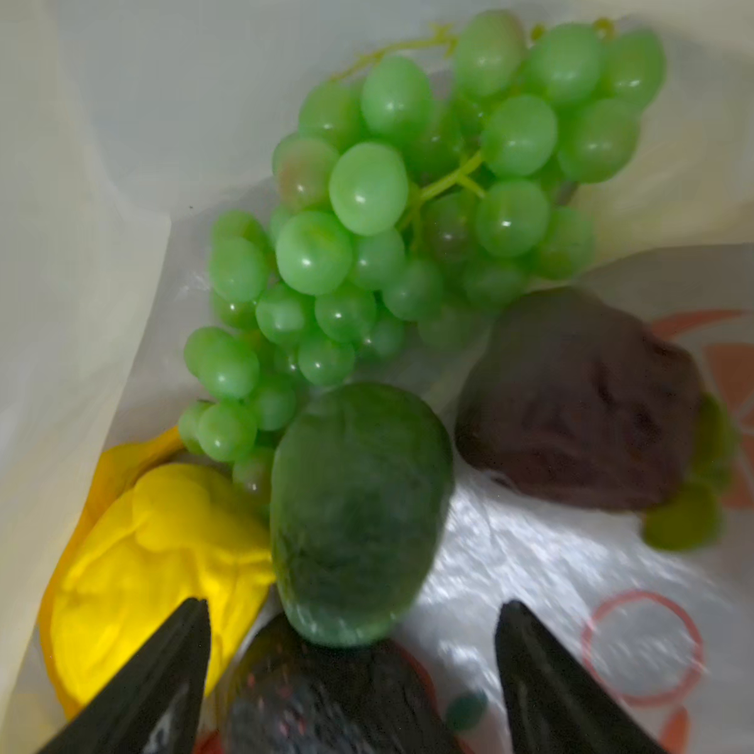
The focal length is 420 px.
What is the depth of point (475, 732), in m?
0.149
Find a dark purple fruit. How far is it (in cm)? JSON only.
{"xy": [580, 404], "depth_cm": 9.2}
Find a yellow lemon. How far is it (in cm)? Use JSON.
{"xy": [156, 555], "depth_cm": 12.4}
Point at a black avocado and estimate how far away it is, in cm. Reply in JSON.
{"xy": [338, 705], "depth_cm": 11.9}
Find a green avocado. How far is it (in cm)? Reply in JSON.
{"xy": [359, 516], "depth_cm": 10.9}
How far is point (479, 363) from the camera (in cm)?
11.8
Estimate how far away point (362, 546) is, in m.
0.109
